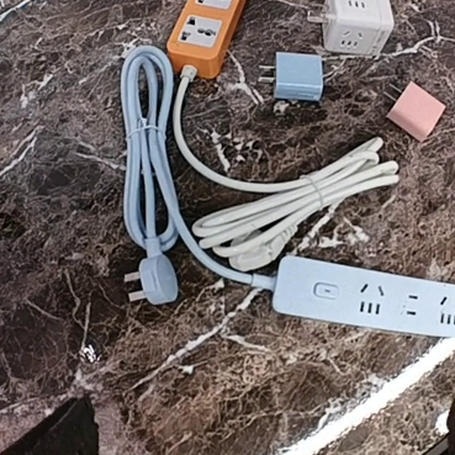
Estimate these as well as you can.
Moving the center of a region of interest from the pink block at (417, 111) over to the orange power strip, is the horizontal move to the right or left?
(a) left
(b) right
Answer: a
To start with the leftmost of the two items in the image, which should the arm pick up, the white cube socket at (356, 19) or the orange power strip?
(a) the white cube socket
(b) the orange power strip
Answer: b
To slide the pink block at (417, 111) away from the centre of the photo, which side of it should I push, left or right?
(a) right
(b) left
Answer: b
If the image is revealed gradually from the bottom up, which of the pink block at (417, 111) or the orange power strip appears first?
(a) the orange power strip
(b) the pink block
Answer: b
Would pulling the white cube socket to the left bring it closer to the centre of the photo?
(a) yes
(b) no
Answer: a
